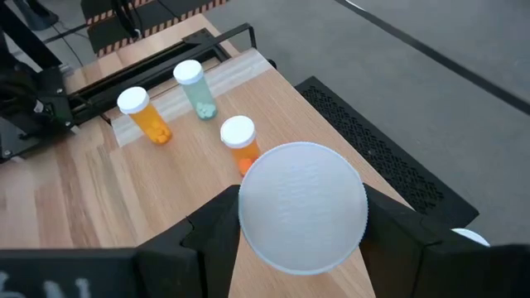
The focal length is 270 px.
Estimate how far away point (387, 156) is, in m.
0.731
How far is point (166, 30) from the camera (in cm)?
65.3
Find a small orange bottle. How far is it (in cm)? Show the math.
Pixel: (135, 106)
Edges: (123, 91), (170, 137)
Size in the image = sqrt((170 - 123)^2 + (137 - 91)^2) = 66 px
Real size: about 6.2 cm
Distance from the camera = focal length * real size / size in the image = 270 * 6.2 / 66 = 25.4 cm
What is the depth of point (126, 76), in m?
0.558
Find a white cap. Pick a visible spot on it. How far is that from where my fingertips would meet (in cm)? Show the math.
Where the fingertips would meet: at (295, 196), depth: about 10.9 cm
White cap: at (238, 132), depth: about 20.3 cm
Ahead = object depth - fingertip depth = 20.3 - 10.9 = 9.4 cm
Right of the fingertips: about -3.4 cm
Down from the fingertips: about -3.3 cm
Straight-line distance = sqrt(ahead^2 + right^2 + down^2) = sqrt(9.4^2 + (-3.4)^2 + (-3.3)^2) = 10.5 cm
